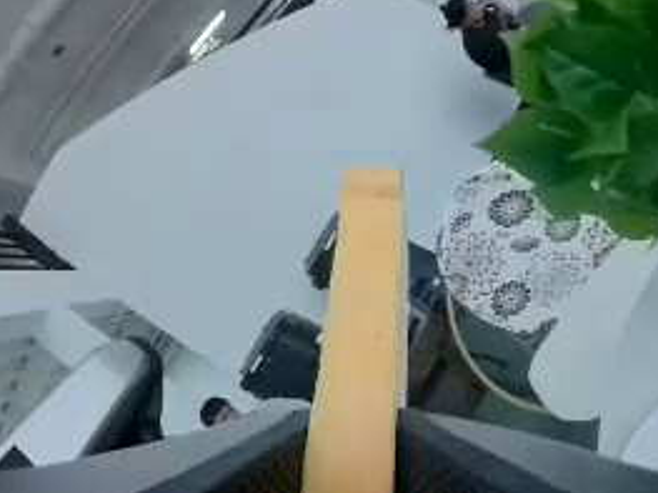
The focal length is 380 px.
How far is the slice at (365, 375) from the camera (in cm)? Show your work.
Real size ≈ 2.5 cm
Edges: (319, 370), (405, 380)
Size in pixels = √((405 − 319)² + (380 − 370)²) = 87 px
Depth = focal length × real size / size in pixels = 380 × 2.5 / 87 = 10.9 cm
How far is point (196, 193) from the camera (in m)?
2.99
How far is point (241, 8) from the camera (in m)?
7.30
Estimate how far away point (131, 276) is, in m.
2.92
